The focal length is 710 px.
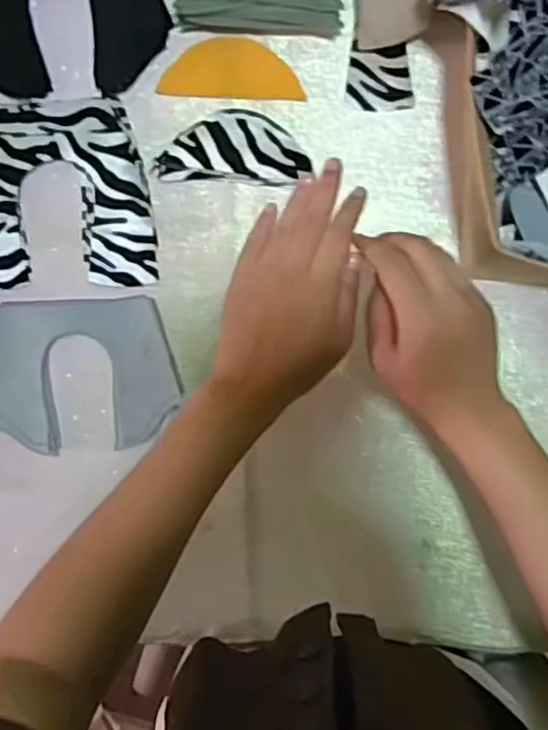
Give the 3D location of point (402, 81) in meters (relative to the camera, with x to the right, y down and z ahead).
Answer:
(0.100, -0.221, 0.553)

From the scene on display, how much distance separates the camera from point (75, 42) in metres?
0.562

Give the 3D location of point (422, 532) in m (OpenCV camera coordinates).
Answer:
(0.117, 0.131, 0.554)

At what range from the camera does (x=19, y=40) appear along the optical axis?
56.6cm

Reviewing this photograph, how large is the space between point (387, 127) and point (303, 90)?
7.2 cm

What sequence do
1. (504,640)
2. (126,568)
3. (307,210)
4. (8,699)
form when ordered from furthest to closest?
(504,640)
(307,210)
(126,568)
(8,699)

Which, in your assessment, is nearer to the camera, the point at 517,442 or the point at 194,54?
the point at 517,442

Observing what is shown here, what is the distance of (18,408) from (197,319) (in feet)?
0.520

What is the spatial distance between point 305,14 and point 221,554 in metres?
0.428

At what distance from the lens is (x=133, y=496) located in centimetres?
39.5

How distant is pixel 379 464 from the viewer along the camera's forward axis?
0.557 metres

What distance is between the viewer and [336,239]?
43.0 cm

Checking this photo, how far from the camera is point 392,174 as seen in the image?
555 mm

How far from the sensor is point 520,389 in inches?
21.64

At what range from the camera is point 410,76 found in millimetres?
552

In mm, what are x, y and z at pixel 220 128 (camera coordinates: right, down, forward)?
(-42, -184, 554)

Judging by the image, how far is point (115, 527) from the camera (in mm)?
390

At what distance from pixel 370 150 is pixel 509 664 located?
423 mm

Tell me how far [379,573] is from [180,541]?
0.698 ft

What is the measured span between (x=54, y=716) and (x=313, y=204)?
0.319 m

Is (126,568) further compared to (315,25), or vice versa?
(315,25)

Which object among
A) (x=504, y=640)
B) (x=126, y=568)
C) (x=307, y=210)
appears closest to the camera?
(x=126, y=568)

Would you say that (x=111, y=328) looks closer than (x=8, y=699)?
No
